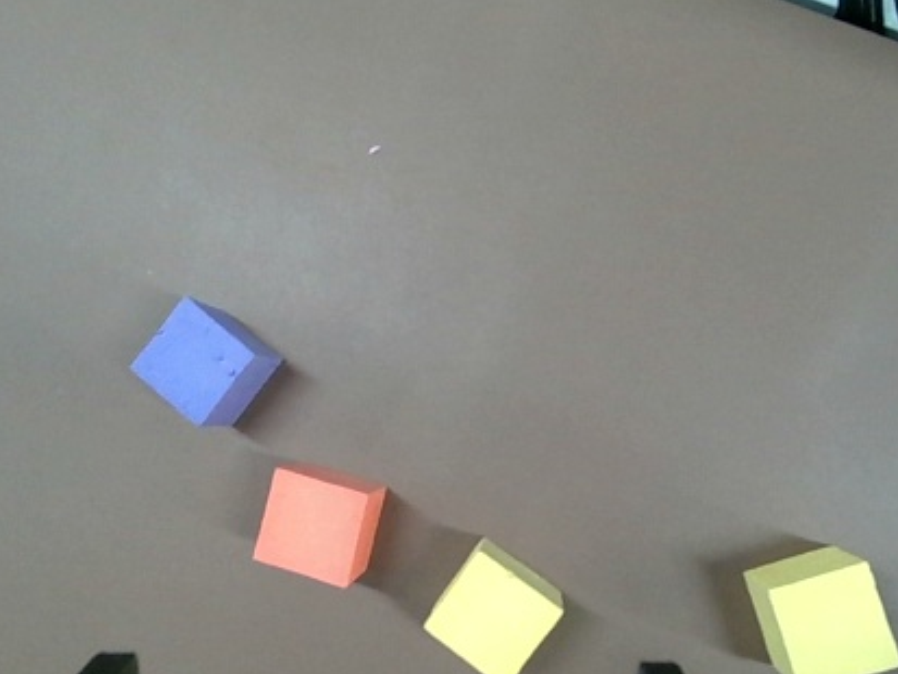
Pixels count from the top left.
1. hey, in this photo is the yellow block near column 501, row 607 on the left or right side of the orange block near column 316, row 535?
Right.
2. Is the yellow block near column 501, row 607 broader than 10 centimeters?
No.
